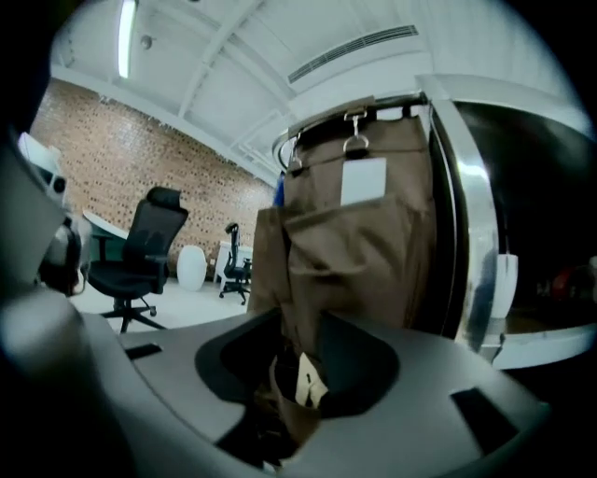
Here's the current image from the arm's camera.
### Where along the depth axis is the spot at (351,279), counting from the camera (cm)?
9.1

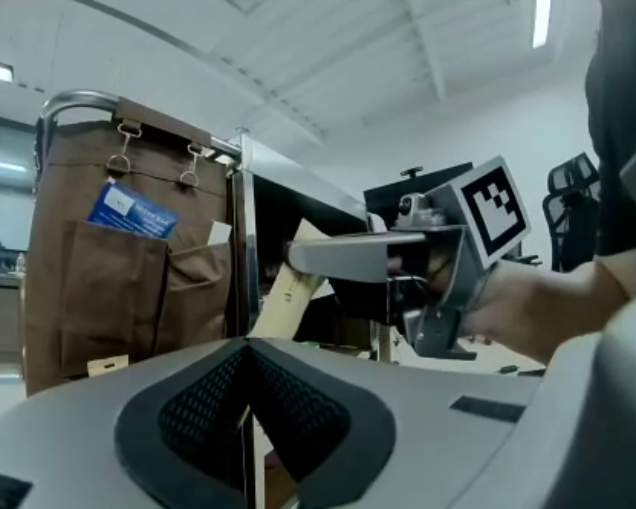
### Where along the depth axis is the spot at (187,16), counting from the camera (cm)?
102.9

